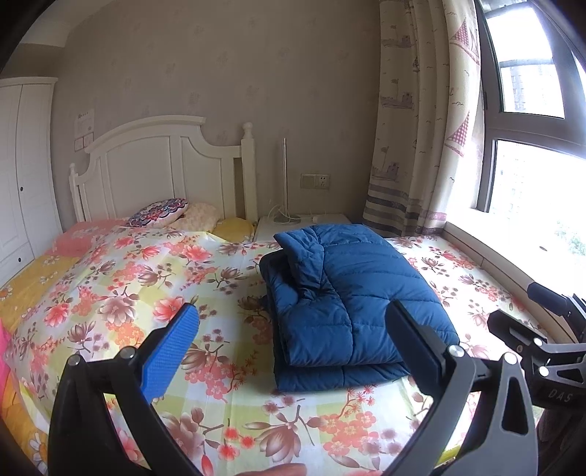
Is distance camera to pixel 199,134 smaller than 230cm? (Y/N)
Y
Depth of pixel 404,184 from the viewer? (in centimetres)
The camera is separated from pixel 404,184 by 95.9cm.
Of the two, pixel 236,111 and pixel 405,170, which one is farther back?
For pixel 236,111 versus pixel 405,170, the deeper object is pixel 236,111.
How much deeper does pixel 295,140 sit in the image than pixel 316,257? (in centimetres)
From the camera, pixel 295,140 is more distant than pixel 316,257 by 89.4cm.
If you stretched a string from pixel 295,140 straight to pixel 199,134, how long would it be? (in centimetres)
The segment joining pixel 295,140 and pixel 199,134 has a length of 57.3cm.
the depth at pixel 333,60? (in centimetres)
Pixel 333,60 lies at roughly 102.9cm from the camera.
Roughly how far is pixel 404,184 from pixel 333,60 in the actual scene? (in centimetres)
Measured in 3D, the distance from pixel 404,184 to pixel 333,60 is 87.0cm.
